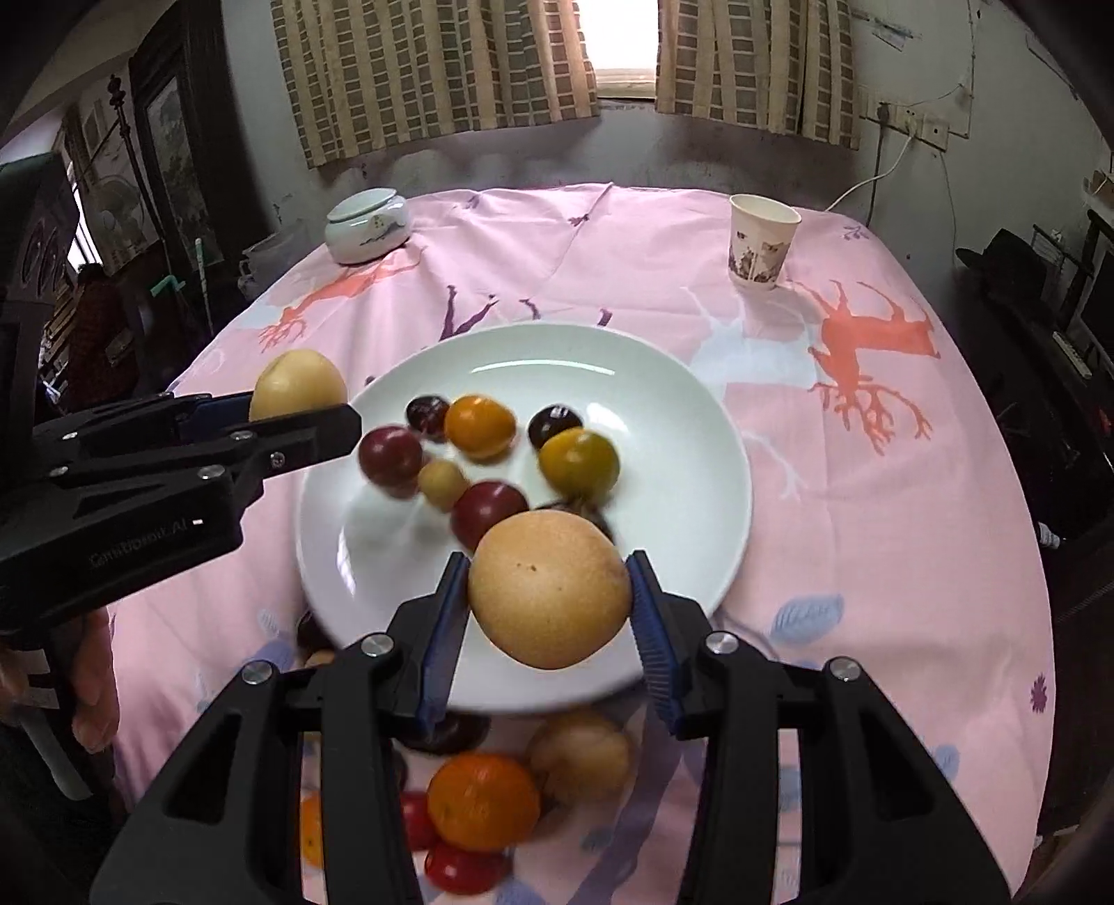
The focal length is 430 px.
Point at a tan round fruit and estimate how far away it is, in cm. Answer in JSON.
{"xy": [547, 579], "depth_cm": 10.0}
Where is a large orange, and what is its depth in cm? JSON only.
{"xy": [485, 803], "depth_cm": 11.8}
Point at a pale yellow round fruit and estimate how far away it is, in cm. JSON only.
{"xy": [296, 381], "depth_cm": 12.7}
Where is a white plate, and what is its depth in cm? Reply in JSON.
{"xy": [373, 551], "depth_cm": 22.8}
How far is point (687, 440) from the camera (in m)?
0.244
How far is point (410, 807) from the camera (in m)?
0.132
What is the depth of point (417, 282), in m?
0.450
